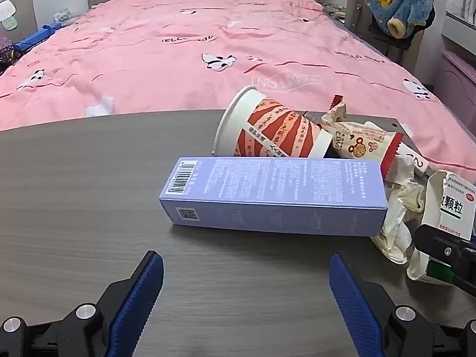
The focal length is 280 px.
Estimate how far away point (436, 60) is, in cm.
170.8
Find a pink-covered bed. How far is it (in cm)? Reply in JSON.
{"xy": [177, 60], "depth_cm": 58.0}
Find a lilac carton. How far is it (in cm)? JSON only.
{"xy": [276, 195], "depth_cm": 16.9}
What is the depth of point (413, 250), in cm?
17.9
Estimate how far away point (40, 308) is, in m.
0.148
